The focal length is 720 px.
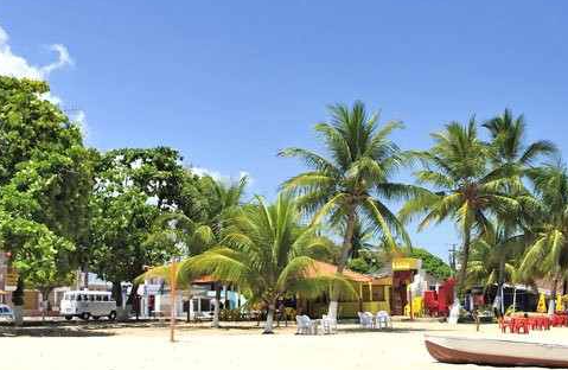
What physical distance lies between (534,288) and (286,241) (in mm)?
37338

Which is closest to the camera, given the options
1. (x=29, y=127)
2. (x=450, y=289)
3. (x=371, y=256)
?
(x=29, y=127)

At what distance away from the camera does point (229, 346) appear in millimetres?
18055

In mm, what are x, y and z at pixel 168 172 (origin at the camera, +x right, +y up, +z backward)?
(-5819, 634, -36723)

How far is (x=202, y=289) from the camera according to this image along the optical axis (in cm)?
4736

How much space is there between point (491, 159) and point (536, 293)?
88.0 feet

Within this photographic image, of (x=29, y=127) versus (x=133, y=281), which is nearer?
(x=29, y=127)

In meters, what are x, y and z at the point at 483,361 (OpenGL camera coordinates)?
(3.89, -3.43, -14.11)

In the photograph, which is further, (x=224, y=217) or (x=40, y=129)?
(x=224, y=217)

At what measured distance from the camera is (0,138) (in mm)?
22899

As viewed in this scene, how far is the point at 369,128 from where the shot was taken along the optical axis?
88.1 feet

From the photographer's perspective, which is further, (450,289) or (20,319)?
(450,289)

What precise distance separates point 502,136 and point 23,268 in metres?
21.5

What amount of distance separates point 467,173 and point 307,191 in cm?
816

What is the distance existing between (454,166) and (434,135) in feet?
6.39

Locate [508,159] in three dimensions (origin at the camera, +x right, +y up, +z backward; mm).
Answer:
(10876, 1236, -34817)

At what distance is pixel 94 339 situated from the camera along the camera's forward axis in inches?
822

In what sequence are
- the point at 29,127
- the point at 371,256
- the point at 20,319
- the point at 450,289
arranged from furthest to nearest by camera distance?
the point at 371,256 > the point at 450,289 > the point at 20,319 > the point at 29,127

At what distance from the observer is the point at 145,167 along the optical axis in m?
36.0

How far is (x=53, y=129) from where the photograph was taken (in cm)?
2419

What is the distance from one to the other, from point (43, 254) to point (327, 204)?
10.3 metres

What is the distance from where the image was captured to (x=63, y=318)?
47666 millimetres

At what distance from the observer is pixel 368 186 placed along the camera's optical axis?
89.2ft
